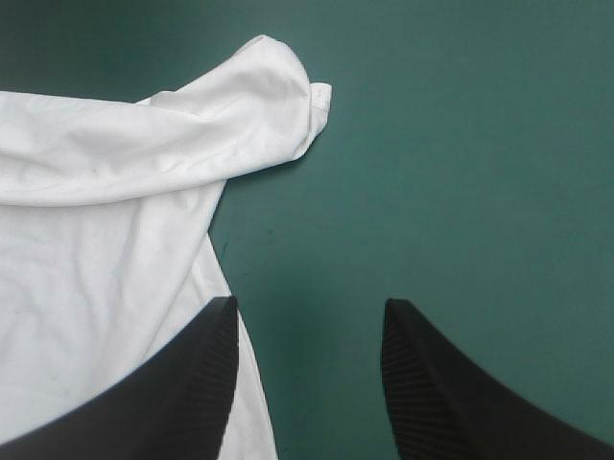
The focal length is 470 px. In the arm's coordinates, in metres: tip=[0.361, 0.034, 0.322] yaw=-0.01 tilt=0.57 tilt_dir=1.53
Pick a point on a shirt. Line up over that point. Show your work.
Shirt: pixel (278, 95)
Going straight down, the gripper lands at: (298, 315)
Gap right in the picture ≈ -0.020 m
Gap up in the picture ≈ 0.171 m
Picture right, in the arm's axes = (cos(yaw), sin(yaw)) = (cos(-0.01), sin(-0.01)) = (1.000, -0.010)
Picture up, in the arm's axes = (-sin(yaw), cos(yaw)) = (0.010, 1.000)
Move = gap right × picture right + gap up × picture up = -0.020 × (1.000, -0.010) + 0.171 × (0.010, 1.000) = (-0.018, 0.171) m
New position = tip + move = (0.361, 0.034) + (-0.018, 0.171) = (0.343, 0.205) m
Length of the move = √((-0.018)² + 0.171²) = 0.172 m
Lined up before the move (within 0.02 m)? 0.172 ≥ 0.02, so no
